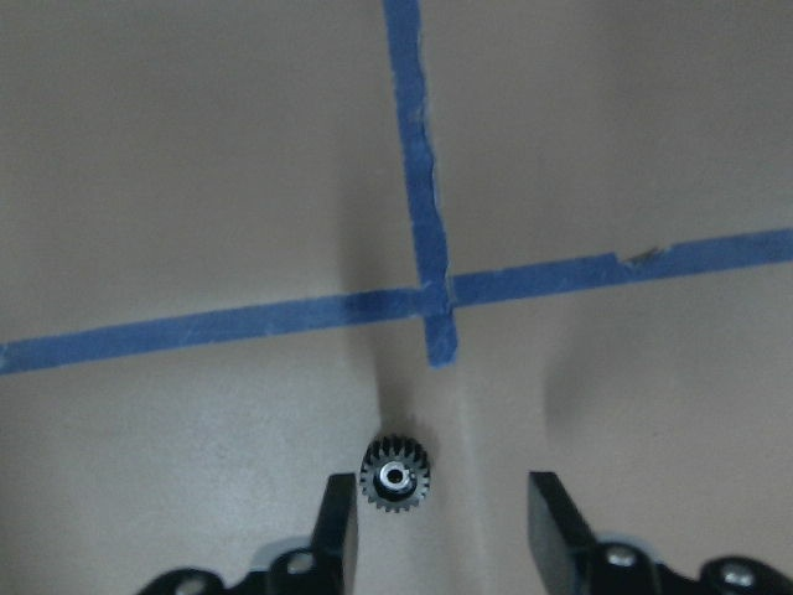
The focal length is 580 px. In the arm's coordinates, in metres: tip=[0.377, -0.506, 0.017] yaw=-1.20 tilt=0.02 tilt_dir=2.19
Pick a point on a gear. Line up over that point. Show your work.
Gear: pixel (394, 467)
Where the gripper would land: (437, 466)
Error right in the picture ≈ -0.014 m
Error up in the picture ≈ 0.002 m
Picture right, in the arm's axes = (cos(yaw), sin(yaw)) = (cos(-1.20), sin(-1.20)) = (0.362, -0.932)
Picture up, in the arm's axes = (-sin(yaw), cos(yaw)) = (0.932, 0.362)
Move = error right × picture right + error up × picture up = -0.014 × (0.362, -0.932) + 0.002 × (0.932, 0.362) = (-0.003, 0.014) m
Goal = tip + move = (0.377, -0.506) + (-0.003, 0.014) = (0.374, -0.492) m
Length of the move = √((-0.003)² + 0.014²) = 0.014 m
Already lined up (within 0.02 m)? 0.014 < 0.02, so yes
